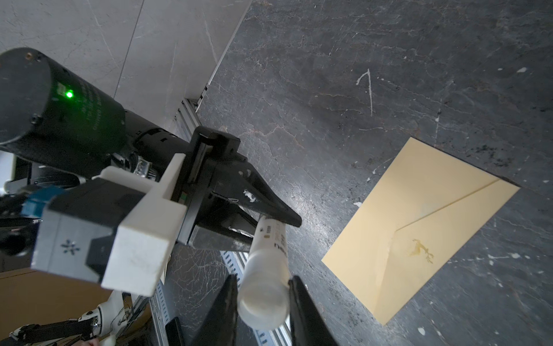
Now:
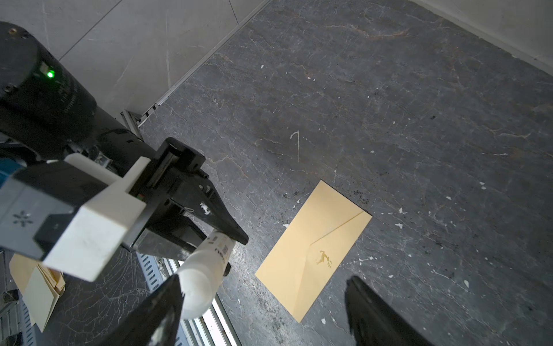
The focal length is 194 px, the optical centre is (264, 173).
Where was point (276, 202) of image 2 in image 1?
[342, 175]
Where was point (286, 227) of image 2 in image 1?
[358, 206]
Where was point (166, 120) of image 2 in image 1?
[216, 99]
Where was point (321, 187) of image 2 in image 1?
[411, 147]
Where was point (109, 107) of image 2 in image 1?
[172, 99]
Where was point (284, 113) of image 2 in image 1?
[345, 51]
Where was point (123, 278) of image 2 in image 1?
[205, 251]
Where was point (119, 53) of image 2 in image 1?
[164, 41]
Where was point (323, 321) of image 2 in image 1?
[421, 331]
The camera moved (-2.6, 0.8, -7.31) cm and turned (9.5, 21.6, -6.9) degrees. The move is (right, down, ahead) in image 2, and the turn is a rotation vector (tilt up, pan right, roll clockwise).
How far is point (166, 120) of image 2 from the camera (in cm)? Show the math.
Match in image 1: (216, 99)
Lens distortion: small
Corrected for the turn = (216, 99) rotated by (-9.5, -21.6, 6.9) degrees = (141, 114)
Disparity in x = 141 - 166 = -25 px
Pixels from centre = 141 - 264 = -123 px
Depth = (focal length * move right - pixels from centre * move ahead) / disparity = (194 * (-2.6) - (-123) * (-7.31)) / (-25) = (-504.4 - 899.13) / (-25) = -1403.53 / (-25) = 56.1 cm
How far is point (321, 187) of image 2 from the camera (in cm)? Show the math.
Match in image 1: (411, 147)
Lens distortion: small
Corrected for the turn = (411, 147) rotated by (-9.5, -21.6, 6.9) degrees = (318, 192)
Disparity in y = 192 - 187 = 5 px, too small to triangulate
Estimated depth ≈ 38.7 cm
